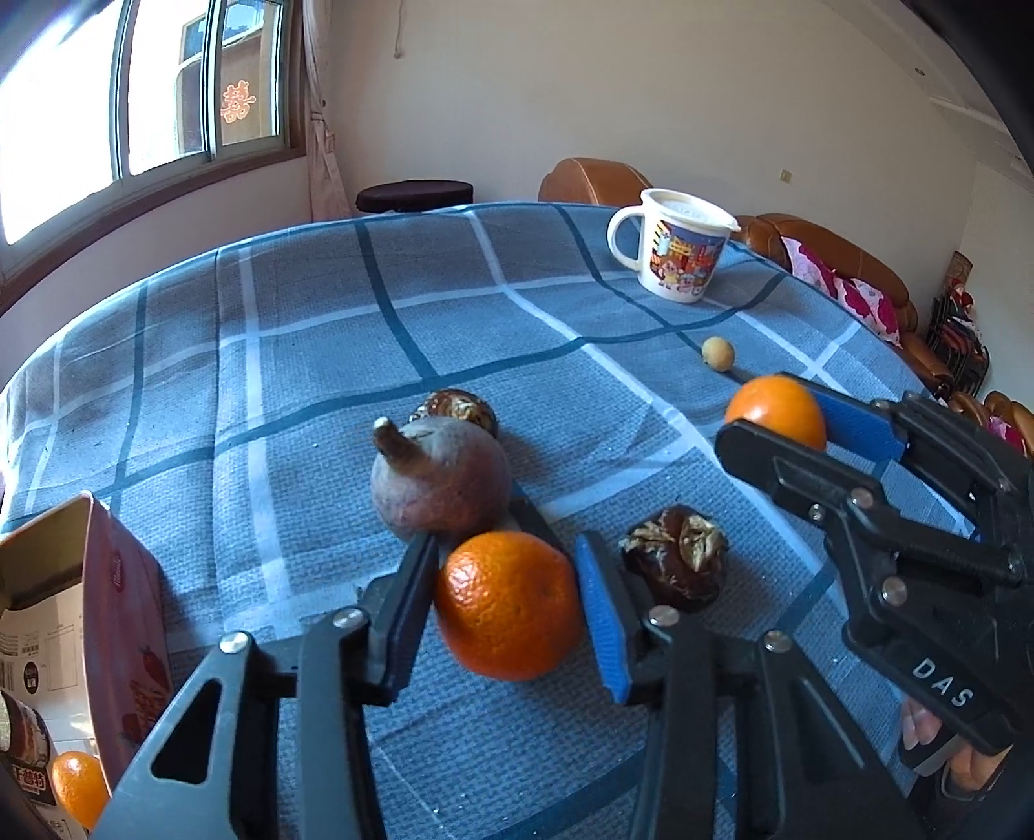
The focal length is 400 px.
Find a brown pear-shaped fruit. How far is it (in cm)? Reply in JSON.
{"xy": [439, 477], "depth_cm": 12.2}
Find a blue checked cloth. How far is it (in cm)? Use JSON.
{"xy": [217, 398], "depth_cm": 20.0}
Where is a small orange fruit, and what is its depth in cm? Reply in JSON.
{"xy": [508, 605], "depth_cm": 9.4}
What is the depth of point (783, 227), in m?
1.743
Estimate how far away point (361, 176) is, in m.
1.885
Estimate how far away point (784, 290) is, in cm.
32.4
